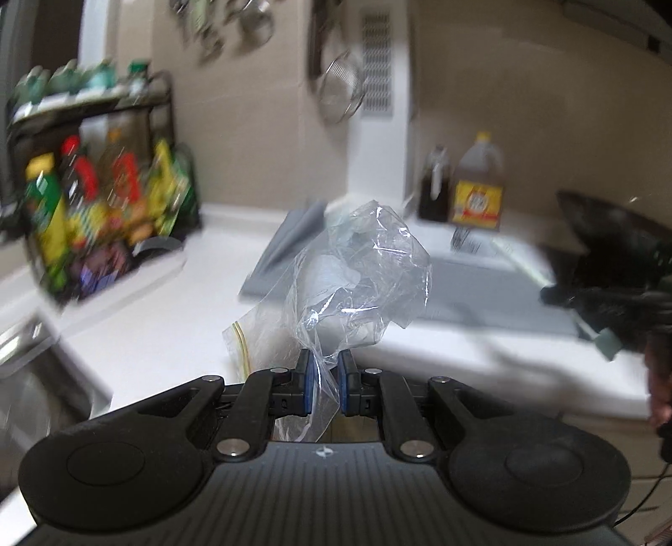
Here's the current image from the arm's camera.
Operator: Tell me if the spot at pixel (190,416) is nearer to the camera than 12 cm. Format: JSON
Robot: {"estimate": true}
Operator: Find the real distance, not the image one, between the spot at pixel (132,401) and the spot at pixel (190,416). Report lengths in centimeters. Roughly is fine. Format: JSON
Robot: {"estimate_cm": 30}
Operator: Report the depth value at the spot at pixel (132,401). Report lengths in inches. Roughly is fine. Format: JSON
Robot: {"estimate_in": 11}
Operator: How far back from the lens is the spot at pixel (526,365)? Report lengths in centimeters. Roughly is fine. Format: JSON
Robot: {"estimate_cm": 32}
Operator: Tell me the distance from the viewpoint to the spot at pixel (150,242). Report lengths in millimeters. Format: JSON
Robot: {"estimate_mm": 614}
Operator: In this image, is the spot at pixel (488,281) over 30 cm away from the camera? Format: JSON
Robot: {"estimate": true}
